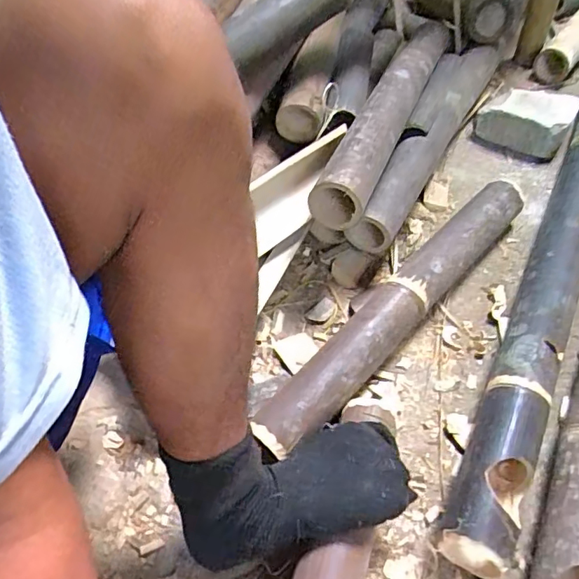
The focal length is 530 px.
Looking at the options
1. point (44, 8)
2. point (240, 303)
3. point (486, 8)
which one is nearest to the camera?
point (44, 8)

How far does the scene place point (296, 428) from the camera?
543mm

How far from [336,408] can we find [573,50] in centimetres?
88.9

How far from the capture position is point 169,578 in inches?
20.51

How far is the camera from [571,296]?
632mm

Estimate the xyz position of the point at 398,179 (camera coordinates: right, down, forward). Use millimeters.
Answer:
(153, -155, 750)

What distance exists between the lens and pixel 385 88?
30.38 inches

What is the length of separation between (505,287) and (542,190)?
0.219 m

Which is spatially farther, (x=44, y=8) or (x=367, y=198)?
(x=367, y=198)

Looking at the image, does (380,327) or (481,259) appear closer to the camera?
(380,327)

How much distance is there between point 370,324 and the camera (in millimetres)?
616

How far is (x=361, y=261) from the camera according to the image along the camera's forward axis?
2.485 ft

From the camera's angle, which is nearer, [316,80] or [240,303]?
[240,303]

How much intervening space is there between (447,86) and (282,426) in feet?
2.072

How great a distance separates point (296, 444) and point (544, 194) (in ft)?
1.919

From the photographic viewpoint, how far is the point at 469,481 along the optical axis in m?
0.516

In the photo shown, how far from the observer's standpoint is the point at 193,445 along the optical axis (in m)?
0.406

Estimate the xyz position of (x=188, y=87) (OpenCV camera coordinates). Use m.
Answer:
(-0.049, -0.097, 0.257)

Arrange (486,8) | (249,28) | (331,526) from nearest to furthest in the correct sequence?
(331,526), (249,28), (486,8)

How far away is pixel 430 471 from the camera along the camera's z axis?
58.0 cm

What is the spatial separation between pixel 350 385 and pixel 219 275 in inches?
11.49

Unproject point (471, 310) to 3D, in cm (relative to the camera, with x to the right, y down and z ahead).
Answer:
(24.2, 2.8, 71.2)

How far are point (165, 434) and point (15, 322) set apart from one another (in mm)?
214
